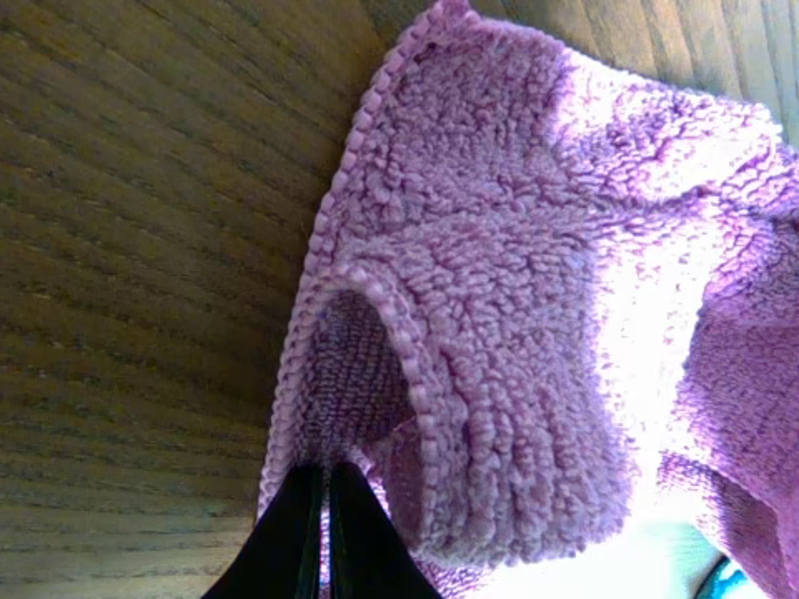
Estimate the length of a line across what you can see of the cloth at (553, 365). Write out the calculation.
Real span ≈ 8.1 cm
Edges: (553, 39), (553, 559)
Apparent span = 559 − 39 = 520 px
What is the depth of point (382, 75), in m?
0.073
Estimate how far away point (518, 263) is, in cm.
9.2
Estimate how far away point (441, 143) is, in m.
0.083
